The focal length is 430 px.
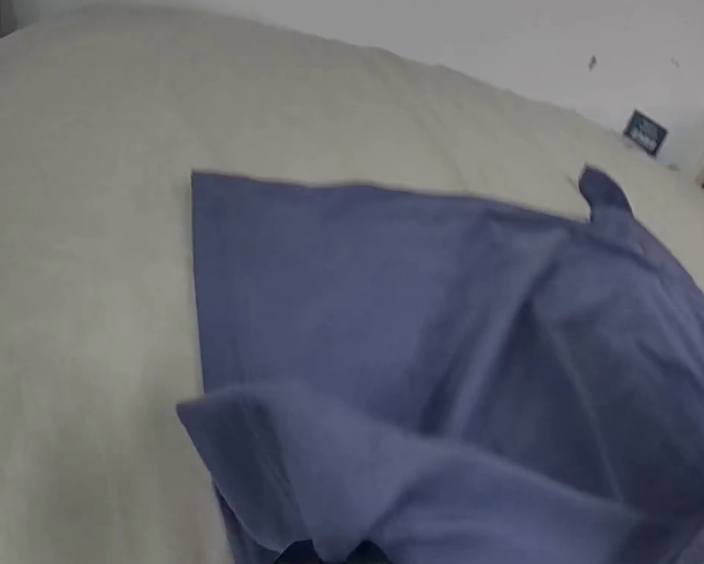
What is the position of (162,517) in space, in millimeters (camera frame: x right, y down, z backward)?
(-84, 101, -154)

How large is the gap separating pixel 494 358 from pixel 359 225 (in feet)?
0.477

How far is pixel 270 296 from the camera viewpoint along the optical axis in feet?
0.856

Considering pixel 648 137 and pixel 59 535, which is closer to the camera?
pixel 59 535

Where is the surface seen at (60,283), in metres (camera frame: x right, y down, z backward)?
(-0.180, -0.006, -0.226)

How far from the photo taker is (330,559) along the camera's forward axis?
0.088m

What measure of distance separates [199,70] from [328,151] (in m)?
0.265

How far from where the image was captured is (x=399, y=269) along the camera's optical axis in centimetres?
31.0

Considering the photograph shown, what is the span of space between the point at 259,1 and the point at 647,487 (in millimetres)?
1170

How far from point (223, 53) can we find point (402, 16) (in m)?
0.576

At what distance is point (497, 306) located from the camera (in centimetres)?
30.4

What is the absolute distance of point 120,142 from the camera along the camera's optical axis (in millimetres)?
349

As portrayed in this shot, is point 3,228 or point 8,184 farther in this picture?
point 8,184

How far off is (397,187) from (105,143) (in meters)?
0.274

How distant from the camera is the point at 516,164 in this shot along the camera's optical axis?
1.847 ft

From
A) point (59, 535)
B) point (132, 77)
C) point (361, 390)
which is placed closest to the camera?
point (59, 535)

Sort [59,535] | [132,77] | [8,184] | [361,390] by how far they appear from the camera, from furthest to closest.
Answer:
[132,77] > [8,184] > [361,390] > [59,535]

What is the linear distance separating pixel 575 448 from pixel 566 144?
71.9cm

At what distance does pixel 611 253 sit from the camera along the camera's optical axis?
0.441 meters

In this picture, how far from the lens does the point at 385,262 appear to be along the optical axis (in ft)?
1.024

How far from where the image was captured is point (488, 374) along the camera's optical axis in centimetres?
25.5

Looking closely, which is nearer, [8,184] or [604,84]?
[8,184]

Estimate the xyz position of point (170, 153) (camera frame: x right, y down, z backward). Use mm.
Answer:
(-158, -120, -351)
